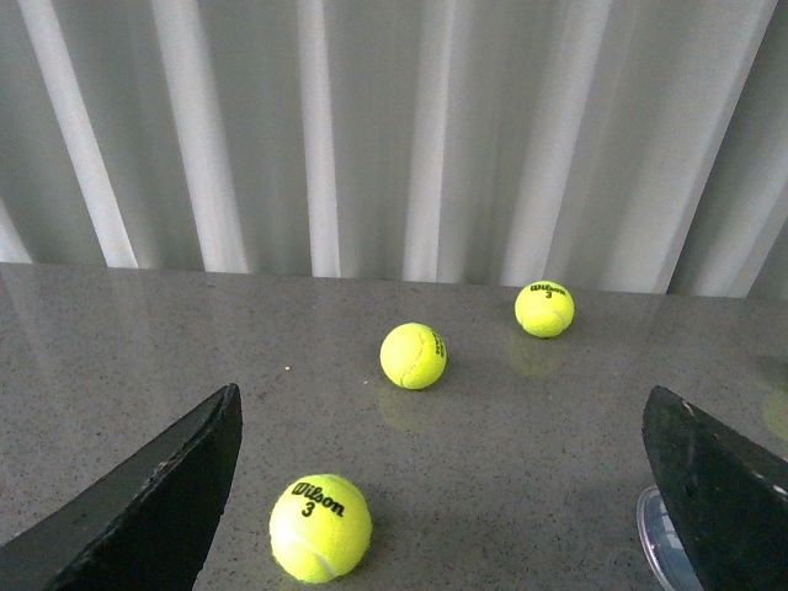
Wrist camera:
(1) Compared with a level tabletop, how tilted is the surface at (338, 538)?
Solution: Approximately 56°.
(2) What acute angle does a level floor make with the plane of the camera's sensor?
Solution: Approximately 60°.
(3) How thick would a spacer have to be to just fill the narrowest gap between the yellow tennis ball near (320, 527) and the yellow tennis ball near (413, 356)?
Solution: Approximately 15.9cm.
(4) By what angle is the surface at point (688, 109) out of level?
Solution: Approximately 86°.
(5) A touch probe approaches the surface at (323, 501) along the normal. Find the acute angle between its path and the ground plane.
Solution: Approximately 80°.
